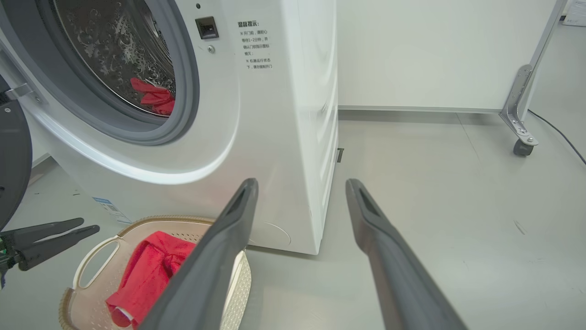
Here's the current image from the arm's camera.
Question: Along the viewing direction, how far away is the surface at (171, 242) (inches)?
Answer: 15.2 in

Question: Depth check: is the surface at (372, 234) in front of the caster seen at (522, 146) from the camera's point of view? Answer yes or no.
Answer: yes

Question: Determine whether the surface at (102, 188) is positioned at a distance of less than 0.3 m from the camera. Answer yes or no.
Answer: no

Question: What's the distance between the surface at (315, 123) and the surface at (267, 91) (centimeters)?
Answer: 14.3 cm

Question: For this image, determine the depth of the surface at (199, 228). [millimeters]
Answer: 475 mm

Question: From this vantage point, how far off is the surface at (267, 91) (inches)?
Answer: 10.3 in

